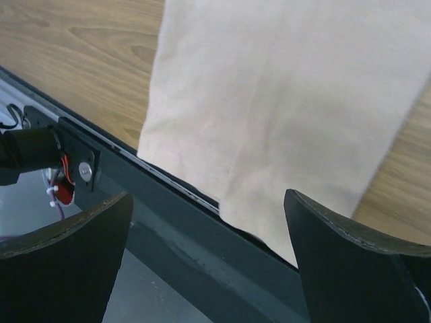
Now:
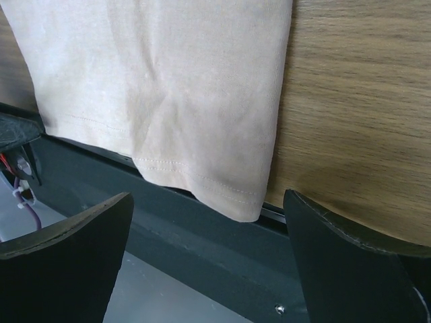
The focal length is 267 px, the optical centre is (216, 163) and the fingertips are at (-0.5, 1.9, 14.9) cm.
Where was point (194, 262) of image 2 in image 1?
[228, 298]
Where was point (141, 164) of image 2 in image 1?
[226, 207]
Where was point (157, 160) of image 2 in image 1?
[241, 207]
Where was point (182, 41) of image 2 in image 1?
[301, 135]
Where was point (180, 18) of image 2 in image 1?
[305, 122]
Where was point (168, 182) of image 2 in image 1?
[242, 226]
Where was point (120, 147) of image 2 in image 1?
[209, 188]
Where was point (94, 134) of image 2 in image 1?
[186, 170]
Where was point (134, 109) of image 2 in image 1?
[240, 165]
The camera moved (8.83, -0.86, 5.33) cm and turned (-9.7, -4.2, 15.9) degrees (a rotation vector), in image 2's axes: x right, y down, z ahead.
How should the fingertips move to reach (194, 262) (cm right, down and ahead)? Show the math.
Match in image 1: (228, 298)
Lens distortion: small
Without the rotation = (228, 298) rotated by (9.7, 4.2, -15.9) degrees = (275, 236)
Shift in x = 275 - 194 = 81 px
Pixels from centre = 275 - 216 = 59 px
Depth = (focal length * move right - pixels from centre * move ahead) / shift = (267 * 8.83 - 59 * 5.33) / 81 = (2357.61 - 314.47) / 81 = 2043.14 / 81 = 25.2 cm
Right of the camera = (x - centre x) * depth / focal length = (194 - 216) * 25.2 / 267 = -2.1 cm
Down from the camera = (y - centre y) * depth / focal length = (262 - 163) * 25.2 / 267 = 9.3 cm
From the fingertips = (right, down, depth) - fingertips = (-2.1, 9.3, 25.2) - (-0.5, 1.9, 14.9) = (-1.6, 7.4, 10.3) cm
Between the fingers? no
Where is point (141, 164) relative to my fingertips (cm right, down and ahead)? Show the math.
Match in image 1: (226, 207)
Lens distortion: small
Without the rotation = (226, 207) rotated by (9.7, 4.2, -15.9) degrees = (251, 155)
Shift in x = 251 - 141 = 110 px
Pixels from centre = 251 - 216 = 35 px
Depth = (focal length * move right - pixels from centre * move ahead) / shift = (267 * 8.83 - 35 * 5.33) / 110 = (2357.61 - 186.55) / 110 = 2171.06 / 110 = 19.7 cm
Right of the camera = (x - centre x) * depth / focal length = (141 - 216) * 19.7 / 267 = -5.5 cm
Down from the camera = (y - centre y) * depth / focal length = (164 - 163) * 19.7 / 267 = 0.1 cm
From the fingertips = (right, down, depth) - fingertips = (-5.5, 0.1, 19.7) - (-0.5, 1.9, 14.9) = (-5.0, -1.8, 4.8) cm
Between the fingers? no
